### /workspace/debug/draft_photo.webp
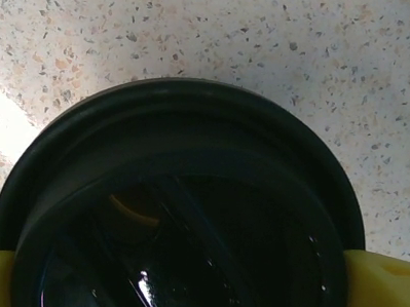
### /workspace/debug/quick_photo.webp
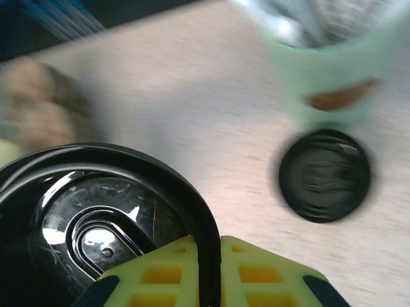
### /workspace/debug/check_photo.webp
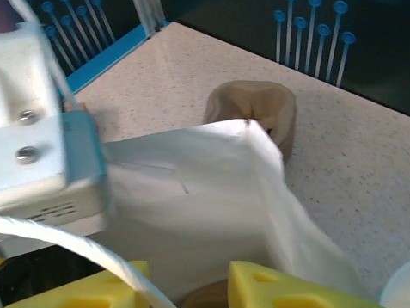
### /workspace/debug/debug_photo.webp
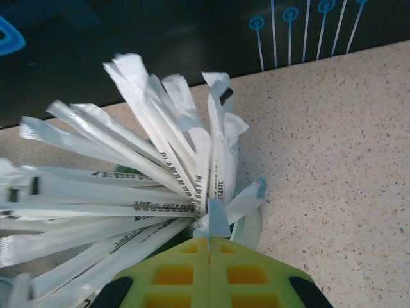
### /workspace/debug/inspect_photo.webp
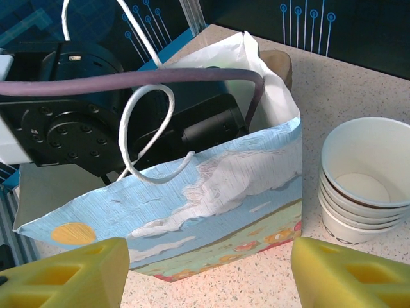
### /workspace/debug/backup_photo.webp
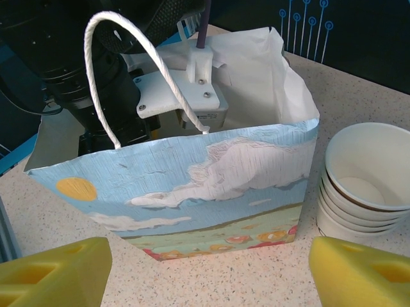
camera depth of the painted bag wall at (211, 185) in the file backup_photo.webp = 8.0 inches
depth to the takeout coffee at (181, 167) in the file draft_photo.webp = 3.0 inches
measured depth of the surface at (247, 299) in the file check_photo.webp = 2.7 inches
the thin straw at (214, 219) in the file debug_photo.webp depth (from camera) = 4.2 inches
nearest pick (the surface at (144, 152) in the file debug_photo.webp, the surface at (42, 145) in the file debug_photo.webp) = the surface at (144, 152) in the file debug_photo.webp
